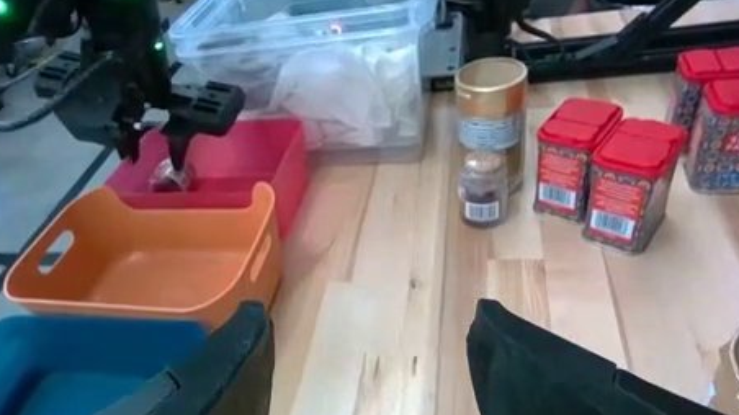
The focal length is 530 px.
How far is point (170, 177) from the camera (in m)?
0.538
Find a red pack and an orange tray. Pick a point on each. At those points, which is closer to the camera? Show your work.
Red pack: at (571, 133), depth ≈ 41.7 cm
Orange tray: at (154, 263), depth ≈ 51.8 cm
Depths: 41.7 < 51.8
Closer: red pack
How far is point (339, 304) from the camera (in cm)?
43.7
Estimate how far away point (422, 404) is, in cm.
35.4
